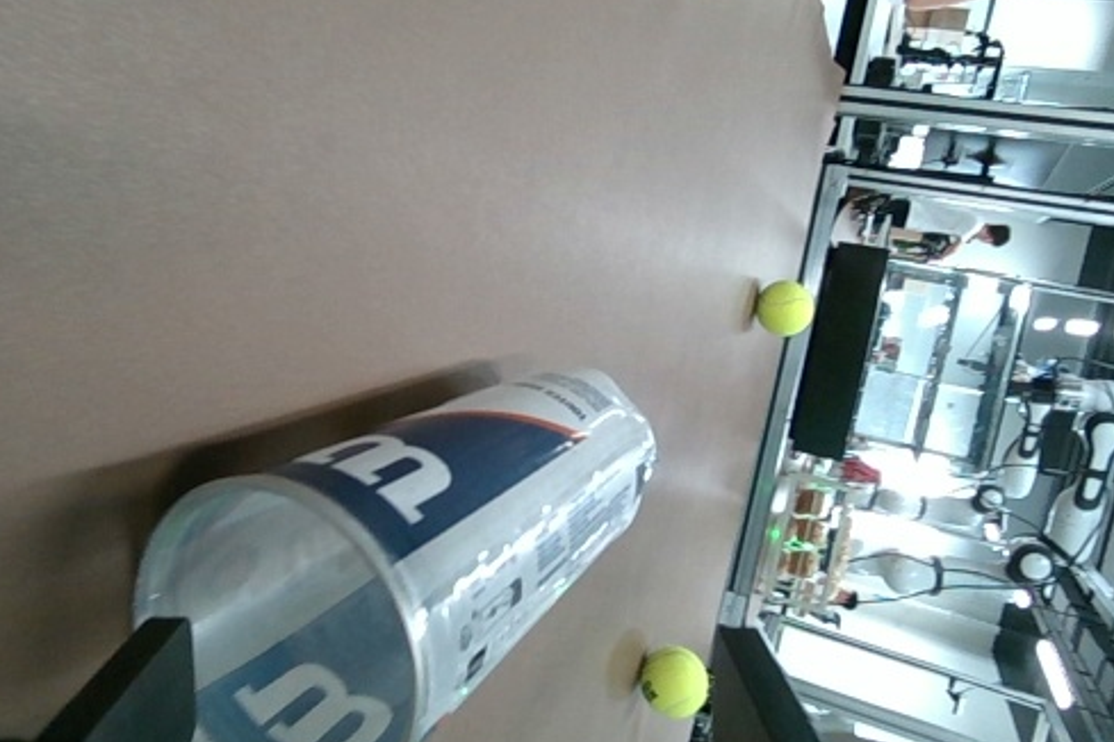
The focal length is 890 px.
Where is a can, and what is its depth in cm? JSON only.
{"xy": [402, 572], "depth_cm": 19.0}
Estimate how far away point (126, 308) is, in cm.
18.2
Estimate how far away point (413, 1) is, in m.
0.256
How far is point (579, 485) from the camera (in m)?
0.282
